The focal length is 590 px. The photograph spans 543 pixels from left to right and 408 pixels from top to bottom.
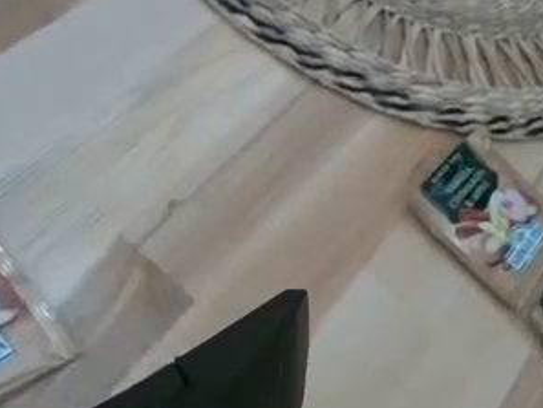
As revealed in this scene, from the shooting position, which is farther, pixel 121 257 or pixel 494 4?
pixel 494 4

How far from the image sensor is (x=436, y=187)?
284 mm

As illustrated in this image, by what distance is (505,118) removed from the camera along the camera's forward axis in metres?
0.31

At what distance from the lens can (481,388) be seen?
0.25m

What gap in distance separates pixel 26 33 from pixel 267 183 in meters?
0.12

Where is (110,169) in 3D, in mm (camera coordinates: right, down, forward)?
(-65, -14, 260)

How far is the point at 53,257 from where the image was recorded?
0.797 feet

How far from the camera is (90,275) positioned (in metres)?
0.24

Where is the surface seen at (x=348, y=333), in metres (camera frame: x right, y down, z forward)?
(0.033, 0.056, 0.252)

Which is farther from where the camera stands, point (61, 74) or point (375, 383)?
point (61, 74)

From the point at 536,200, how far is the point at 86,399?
0.23 meters

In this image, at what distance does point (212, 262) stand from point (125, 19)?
0.403 ft

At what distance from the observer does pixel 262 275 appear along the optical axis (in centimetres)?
25.5

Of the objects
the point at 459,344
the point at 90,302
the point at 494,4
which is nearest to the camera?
the point at 90,302

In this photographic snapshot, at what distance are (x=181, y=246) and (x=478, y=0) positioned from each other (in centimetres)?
22.7

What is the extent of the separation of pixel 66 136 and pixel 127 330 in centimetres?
8.5

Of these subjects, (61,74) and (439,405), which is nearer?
(439,405)

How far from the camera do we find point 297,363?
96mm

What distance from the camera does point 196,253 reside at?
25.4 cm

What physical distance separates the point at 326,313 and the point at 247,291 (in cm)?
3.5

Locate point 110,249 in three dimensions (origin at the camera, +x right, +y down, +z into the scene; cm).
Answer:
(-6.2, 1.8, 24.8)

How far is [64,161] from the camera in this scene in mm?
258

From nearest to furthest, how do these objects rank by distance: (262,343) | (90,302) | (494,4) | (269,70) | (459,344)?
(262,343)
(90,302)
(459,344)
(269,70)
(494,4)
